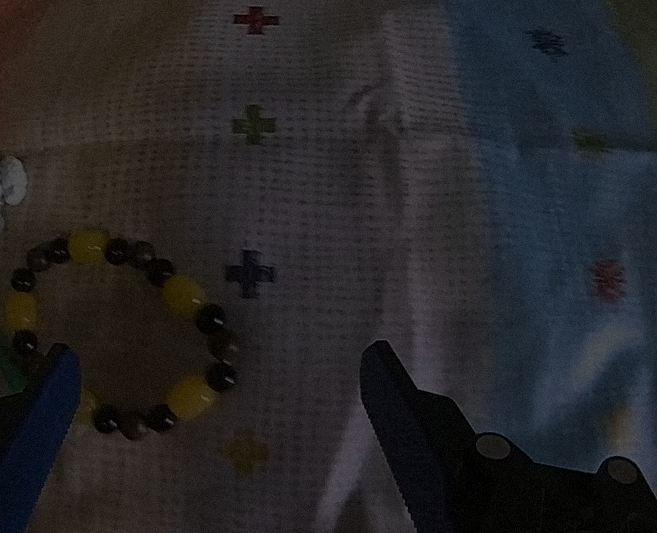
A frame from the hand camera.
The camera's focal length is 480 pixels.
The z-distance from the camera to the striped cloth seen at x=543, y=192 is 177 mm.
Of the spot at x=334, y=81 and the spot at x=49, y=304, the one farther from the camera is the spot at x=334, y=81.
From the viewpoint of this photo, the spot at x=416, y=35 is 190 mm away.
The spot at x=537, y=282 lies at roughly 167 mm from the camera.
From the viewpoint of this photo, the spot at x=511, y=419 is 152 mm away.
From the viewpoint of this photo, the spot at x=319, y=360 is 153 mm away.
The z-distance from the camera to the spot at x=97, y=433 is 141 mm.
